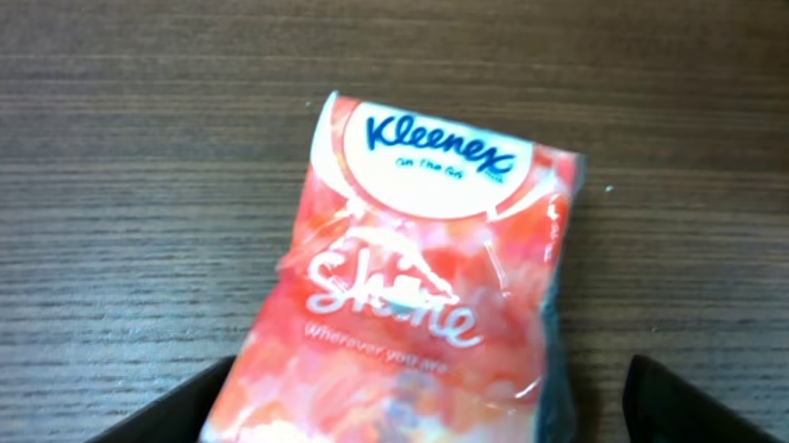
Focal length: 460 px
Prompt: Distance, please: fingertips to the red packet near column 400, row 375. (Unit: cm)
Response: About 2.4 centimetres from the red packet near column 400, row 375.

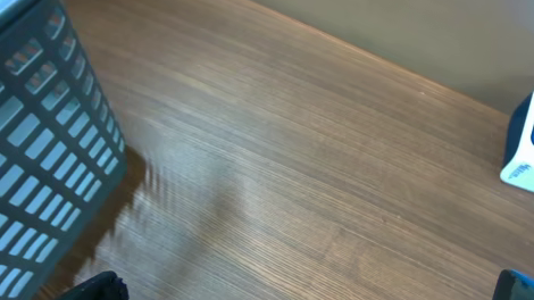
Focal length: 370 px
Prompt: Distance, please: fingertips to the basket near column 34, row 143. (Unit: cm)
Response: About 29.8 centimetres from the basket near column 34, row 143.

